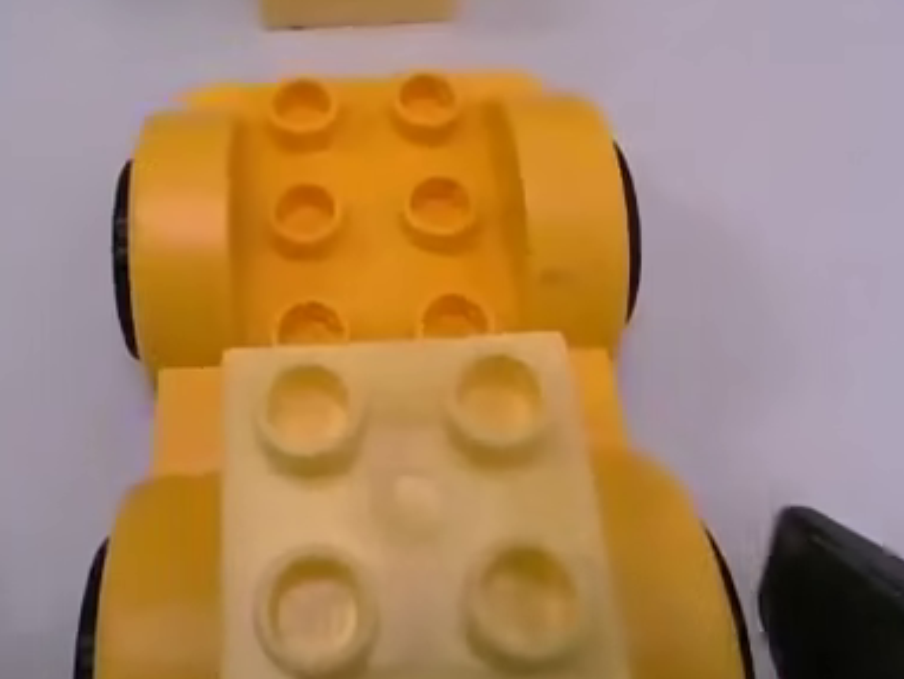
Does reaching the yellow block @ (417, 204) mean moving the hand left or right? Tell me briefly. For the yellow block @ (417, 204), it's right.
What advance is still needed to bring the fingertips level with the yellow block @ (417, 204) in millimetres? Tell me briefly. 34 millimeters along the approach axis.
